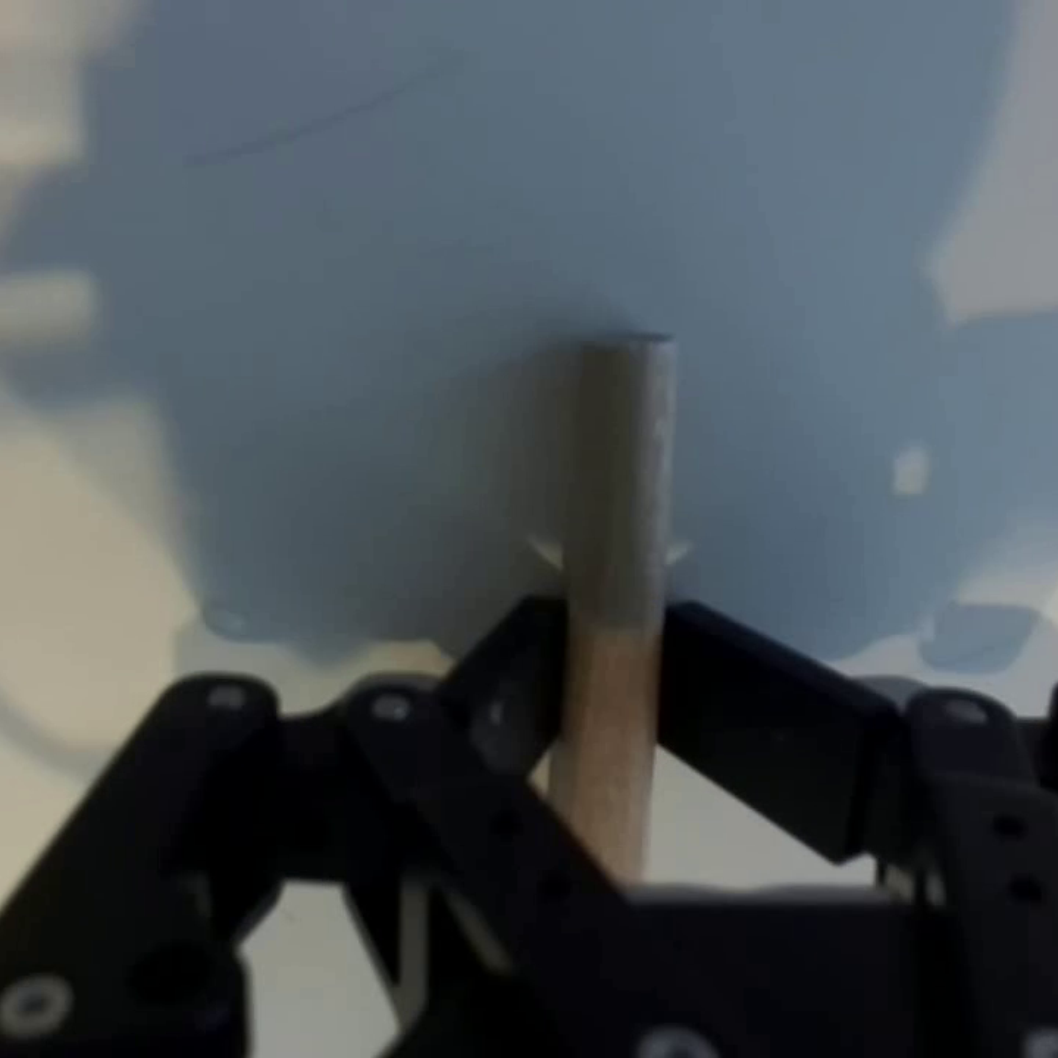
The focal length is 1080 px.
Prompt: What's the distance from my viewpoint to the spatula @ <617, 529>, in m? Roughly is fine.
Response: 0.14 metres

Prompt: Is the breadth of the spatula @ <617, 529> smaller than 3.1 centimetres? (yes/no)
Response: yes

